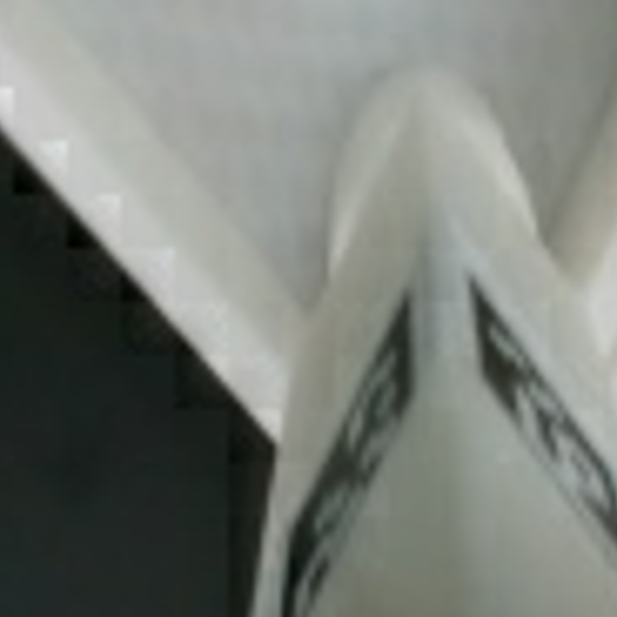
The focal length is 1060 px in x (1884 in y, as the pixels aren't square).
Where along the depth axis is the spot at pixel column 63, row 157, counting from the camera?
~167 millimetres

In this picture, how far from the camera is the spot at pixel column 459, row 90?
~183 millimetres

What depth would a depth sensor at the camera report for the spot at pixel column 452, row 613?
~62 millimetres

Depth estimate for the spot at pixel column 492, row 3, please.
~184 millimetres

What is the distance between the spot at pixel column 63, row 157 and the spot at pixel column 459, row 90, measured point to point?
~66 millimetres

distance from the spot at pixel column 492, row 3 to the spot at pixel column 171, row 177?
~57 millimetres

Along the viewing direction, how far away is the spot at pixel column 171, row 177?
~180 millimetres

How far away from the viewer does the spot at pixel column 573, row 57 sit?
~185 millimetres

